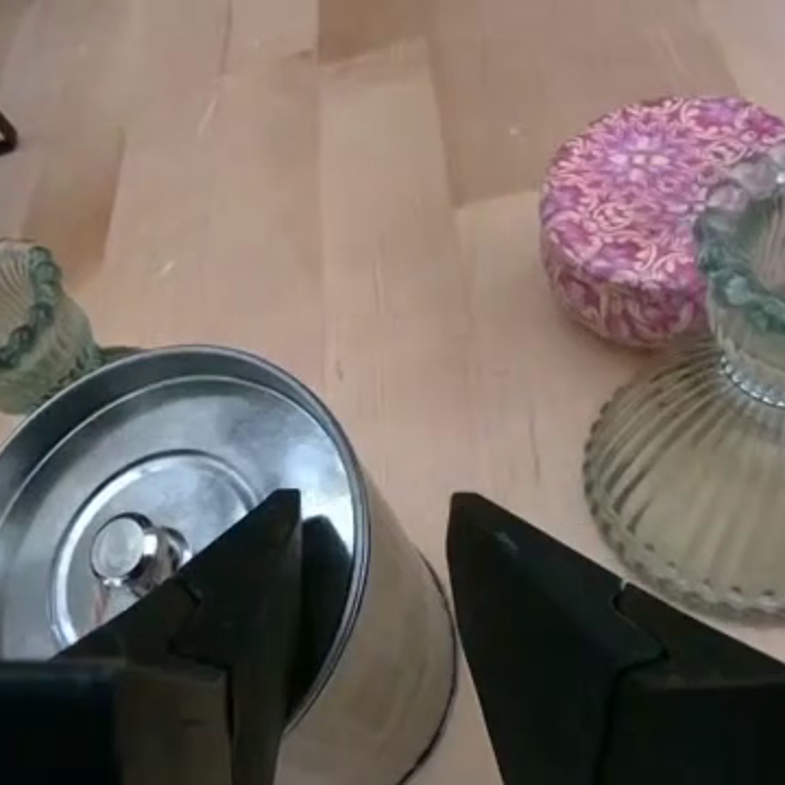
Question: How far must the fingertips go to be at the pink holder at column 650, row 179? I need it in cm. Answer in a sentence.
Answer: The separation between the fingertips and the pink holder at column 650, row 179 measures 11.2 centimeters.

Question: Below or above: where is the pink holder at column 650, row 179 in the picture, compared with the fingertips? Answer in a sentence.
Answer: In the picture, the pink holder at column 650, row 179 is above the fingertips.

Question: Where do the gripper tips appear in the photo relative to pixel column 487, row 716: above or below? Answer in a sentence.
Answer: In the photo, the gripper tips are above pixel column 487, row 716.

